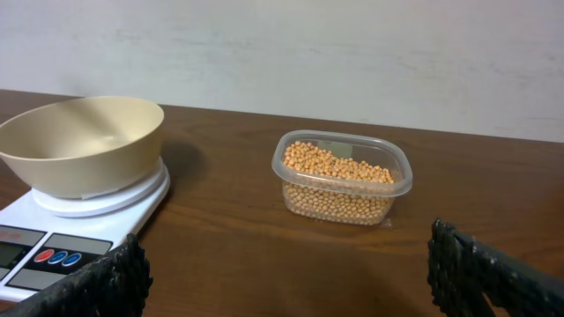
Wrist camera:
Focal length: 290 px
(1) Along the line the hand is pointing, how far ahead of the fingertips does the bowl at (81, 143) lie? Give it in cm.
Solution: Approx. 27.9 cm.
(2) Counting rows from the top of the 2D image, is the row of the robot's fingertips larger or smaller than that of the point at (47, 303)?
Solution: The row number is smaller for the robot's fingertips.
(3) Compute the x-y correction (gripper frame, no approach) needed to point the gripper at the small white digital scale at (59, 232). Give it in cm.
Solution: Go 22.3 cm to the left and 11.7 cm down.
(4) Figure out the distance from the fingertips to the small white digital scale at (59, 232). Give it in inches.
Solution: 11.7 in, roughly.
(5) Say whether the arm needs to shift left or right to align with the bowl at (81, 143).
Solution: That's left.
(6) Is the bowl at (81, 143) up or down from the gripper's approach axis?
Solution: For pointing at the bowl at (81, 143), the required vertical shift in the gripper's own frame is down.
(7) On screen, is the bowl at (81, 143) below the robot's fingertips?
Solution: No.
